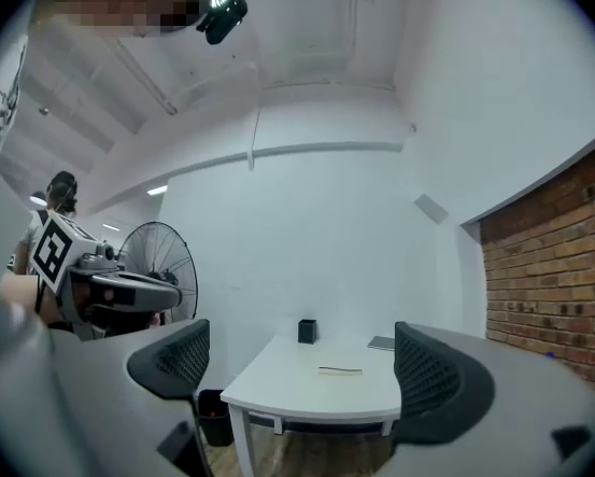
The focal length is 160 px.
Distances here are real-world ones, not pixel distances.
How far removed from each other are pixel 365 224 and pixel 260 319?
972 millimetres

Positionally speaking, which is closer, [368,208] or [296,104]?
[368,208]

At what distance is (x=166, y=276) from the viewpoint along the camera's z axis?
0.931m

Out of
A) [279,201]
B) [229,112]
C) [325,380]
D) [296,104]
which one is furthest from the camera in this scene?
[229,112]

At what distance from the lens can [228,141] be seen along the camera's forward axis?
1.450 metres

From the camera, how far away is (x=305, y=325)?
0.887 meters

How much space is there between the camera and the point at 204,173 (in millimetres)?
1488

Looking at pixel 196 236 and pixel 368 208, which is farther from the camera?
pixel 196 236

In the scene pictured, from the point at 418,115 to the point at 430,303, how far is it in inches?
58.59

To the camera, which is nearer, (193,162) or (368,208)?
(368,208)

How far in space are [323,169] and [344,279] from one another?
852 mm

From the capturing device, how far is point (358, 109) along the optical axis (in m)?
1.281

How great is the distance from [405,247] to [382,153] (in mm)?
797

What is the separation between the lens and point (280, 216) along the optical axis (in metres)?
1.201

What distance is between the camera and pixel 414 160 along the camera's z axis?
102.3cm

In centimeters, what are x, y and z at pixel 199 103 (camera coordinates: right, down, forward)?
(-146.8, -204.2, 182.4)

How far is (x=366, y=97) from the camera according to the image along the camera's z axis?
4.316 ft

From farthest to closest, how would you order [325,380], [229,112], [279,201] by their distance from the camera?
[229,112], [279,201], [325,380]

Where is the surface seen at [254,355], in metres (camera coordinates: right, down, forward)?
(-0.303, 0.828, 0.978)

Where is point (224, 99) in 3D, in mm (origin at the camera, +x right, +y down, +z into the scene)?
(-995, -1912, 1727)

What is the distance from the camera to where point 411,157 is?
1054 millimetres

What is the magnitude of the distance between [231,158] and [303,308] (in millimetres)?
1457

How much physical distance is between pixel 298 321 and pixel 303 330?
0.113 metres
